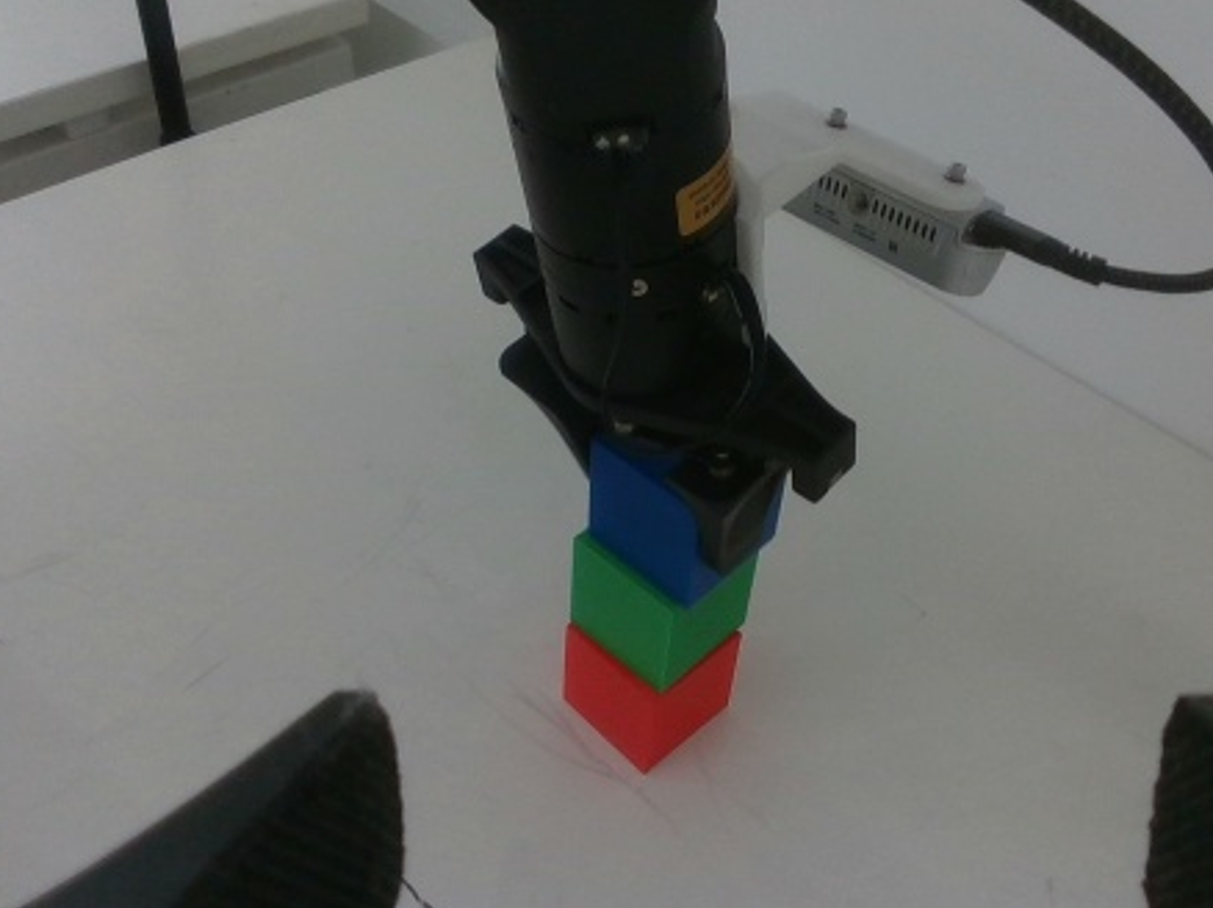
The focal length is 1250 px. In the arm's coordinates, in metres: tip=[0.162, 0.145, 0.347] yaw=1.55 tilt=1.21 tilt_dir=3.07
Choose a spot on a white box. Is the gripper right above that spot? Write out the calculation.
White box: pixel (898, 217)
Where the gripper would land: below the picture
Gap right in the picture ≈ 0.059 m
Gap up in the picture ≈ 0.257 m
Picture right, in the arm's axes = (cos(yaw), sin(yaw)) = (cos(1.55), sin(1.55)) = (0.021, 1.000)
Picture up, in the arm's axes = (-sin(yaw), cos(yaw)) = (-1.000, 0.021)
Move = gap right × picture right + gap up × picture up = 0.059 × (0.021, 1.000) + 0.257 × (-1.000, 0.021) = (-0.256, 0.064) m
Target = tip + move = (0.162, 0.145) + (-0.256, 0.064) = (-0.094, 0.209) m
Distance to move = √((-0.256)² + 0.064²) = 0.264 m
Lined up (within 0.02 m)? 0.264 ≥ 0.02, so no
